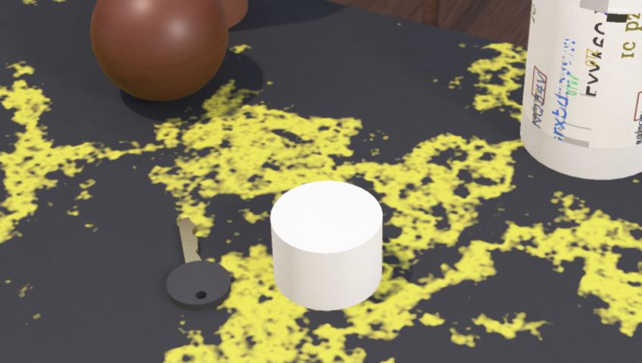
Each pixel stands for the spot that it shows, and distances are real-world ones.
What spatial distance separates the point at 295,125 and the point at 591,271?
0.459 ft

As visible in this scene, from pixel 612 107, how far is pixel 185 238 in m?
0.164

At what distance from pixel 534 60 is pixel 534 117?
24 millimetres

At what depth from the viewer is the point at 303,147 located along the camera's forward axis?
51.2 centimetres

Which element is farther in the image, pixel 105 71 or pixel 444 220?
pixel 105 71

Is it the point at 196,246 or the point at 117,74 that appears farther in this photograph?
the point at 117,74

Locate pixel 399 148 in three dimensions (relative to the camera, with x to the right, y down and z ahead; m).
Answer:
(0.031, -0.013, 0.510)

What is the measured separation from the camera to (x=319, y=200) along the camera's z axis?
0.443 m

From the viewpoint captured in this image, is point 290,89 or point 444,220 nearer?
point 444,220

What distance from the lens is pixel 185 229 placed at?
470 mm

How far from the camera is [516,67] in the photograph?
1.817ft

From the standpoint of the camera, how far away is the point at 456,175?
1.626 feet

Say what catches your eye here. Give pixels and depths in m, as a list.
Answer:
- cylinder (327, 245): 0.425 m

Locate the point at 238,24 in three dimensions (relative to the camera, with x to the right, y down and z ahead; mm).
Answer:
(-38, -72, 587)

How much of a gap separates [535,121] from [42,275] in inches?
7.68

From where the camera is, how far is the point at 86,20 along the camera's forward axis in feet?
1.944

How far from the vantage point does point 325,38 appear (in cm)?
57.5

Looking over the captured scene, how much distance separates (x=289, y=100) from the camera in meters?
0.538
